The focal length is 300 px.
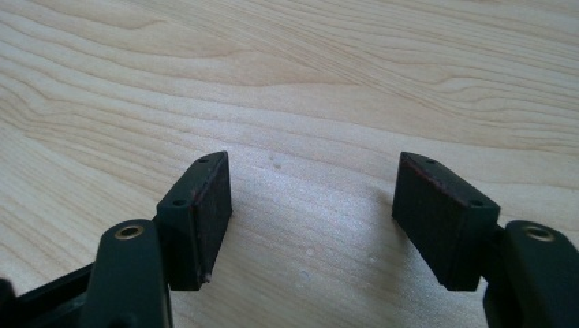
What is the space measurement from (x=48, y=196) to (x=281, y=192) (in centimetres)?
8.8

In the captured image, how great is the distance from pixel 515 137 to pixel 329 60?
87 millimetres

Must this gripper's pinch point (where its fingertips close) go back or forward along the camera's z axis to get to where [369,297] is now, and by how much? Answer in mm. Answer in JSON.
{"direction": "back", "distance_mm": 18}

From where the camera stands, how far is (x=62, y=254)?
99 mm

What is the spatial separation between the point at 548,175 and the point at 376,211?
7.2 centimetres

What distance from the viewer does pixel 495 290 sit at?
0.199 ft

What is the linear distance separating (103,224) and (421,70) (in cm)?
15.1

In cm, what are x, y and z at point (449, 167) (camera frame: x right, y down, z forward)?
(6.5, 0.1, 11.5)

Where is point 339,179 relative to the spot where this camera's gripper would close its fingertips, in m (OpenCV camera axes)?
(0.011, 0.002, 0.003)

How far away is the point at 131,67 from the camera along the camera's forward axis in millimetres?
142

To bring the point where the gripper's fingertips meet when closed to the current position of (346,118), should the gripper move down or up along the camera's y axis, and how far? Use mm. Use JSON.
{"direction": "up", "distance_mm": 23}

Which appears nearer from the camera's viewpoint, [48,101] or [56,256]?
[56,256]

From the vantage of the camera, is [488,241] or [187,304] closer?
[488,241]

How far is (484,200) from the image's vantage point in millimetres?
64

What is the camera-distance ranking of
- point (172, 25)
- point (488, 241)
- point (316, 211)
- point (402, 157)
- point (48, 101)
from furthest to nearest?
point (172, 25) → point (48, 101) → point (316, 211) → point (402, 157) → point (488, 241)

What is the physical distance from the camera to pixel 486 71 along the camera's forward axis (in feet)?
0.46

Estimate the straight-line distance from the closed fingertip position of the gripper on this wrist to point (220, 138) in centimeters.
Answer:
4.0

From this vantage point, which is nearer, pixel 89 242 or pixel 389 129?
pixel 89 242

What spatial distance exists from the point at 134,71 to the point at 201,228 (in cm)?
10.8

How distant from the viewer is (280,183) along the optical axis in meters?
0.11

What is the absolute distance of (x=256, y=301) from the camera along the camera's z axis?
0.09 meters

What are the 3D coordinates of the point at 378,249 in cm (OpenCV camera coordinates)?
(3.2, 2.9, 10.0)

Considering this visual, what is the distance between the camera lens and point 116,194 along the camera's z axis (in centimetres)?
11.0

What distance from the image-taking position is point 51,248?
3.95 inches

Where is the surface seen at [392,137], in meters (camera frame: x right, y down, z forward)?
(0.044, -0.011, 0.122)

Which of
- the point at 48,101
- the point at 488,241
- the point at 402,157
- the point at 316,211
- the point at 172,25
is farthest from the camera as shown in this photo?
the point at 172,25

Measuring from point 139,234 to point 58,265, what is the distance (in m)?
0.06
